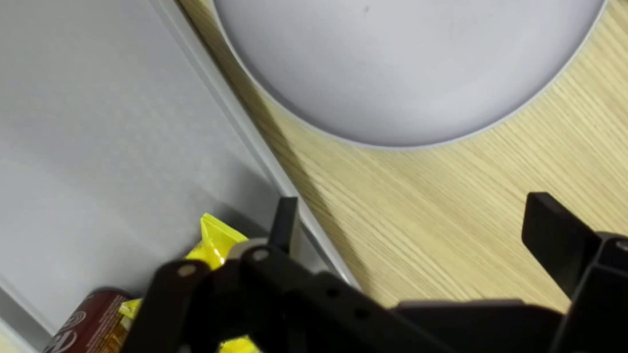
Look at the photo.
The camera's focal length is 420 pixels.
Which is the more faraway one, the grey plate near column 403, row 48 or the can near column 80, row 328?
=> the can
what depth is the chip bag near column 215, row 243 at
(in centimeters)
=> 30.7cm
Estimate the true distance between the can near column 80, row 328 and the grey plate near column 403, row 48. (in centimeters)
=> 32.5cm
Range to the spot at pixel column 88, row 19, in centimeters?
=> 29.3cm
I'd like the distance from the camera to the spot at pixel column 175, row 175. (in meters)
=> 0.338m
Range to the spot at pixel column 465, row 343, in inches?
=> 3.2in
